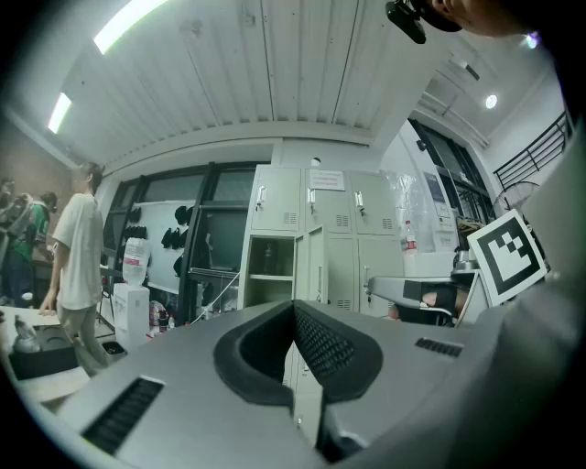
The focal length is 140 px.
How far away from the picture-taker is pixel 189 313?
1354mm

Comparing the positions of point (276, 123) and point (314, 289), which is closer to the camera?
point (314, 289)

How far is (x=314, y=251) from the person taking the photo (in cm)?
57.8

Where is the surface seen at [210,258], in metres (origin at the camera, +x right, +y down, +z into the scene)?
(-1.097, 0.340, 1.668)

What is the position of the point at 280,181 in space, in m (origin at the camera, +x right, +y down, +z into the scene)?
(-0.077, -0.330, 0.855)

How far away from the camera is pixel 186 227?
1.611 meters

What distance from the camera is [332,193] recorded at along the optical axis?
0.837 meters

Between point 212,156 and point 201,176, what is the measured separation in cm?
39.7

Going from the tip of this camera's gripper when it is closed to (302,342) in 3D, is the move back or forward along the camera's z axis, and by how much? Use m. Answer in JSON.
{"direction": "back", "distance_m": 0.019}

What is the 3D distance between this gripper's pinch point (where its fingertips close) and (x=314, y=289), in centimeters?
45.3

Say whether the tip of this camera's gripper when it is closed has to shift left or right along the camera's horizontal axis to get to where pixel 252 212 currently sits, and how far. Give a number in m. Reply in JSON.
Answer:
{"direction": "left", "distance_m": 0.247}

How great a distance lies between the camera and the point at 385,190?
0.856 meters

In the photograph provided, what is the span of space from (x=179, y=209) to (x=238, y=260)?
122.4 cm

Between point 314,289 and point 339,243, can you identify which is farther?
point 339,243

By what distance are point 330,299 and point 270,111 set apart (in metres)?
2.096

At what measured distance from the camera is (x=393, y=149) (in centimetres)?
165.5

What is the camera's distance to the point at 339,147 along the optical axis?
159.6cm

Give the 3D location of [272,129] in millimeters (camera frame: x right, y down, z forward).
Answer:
(-265, -1354, 1551)

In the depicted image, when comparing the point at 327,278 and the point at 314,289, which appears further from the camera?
the point at 314,289

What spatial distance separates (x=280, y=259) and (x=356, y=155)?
5.375ft

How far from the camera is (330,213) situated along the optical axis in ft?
2.620

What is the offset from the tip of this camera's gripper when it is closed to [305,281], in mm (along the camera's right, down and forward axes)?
(46, 156, 466)

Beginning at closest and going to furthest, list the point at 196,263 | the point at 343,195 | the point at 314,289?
1. the point at 314,289
2. the point at 343,195
3. the point at 196,263

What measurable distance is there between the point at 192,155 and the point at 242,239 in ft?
5.025

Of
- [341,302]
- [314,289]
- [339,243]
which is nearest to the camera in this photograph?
[314,289]

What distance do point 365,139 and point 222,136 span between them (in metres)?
1.934

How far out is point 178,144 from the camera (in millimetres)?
1536
